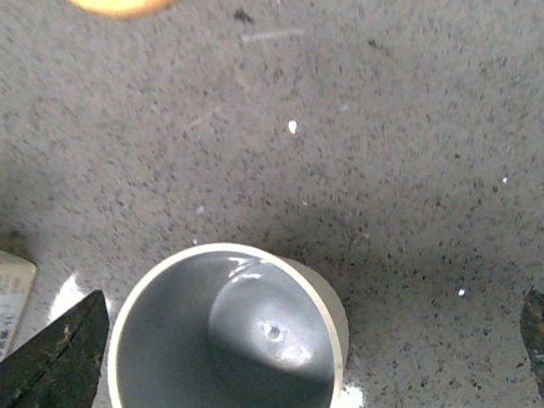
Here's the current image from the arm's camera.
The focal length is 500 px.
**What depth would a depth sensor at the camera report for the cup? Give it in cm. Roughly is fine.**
26

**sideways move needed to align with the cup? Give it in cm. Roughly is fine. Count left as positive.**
3

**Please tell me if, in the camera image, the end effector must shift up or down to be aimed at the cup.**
down

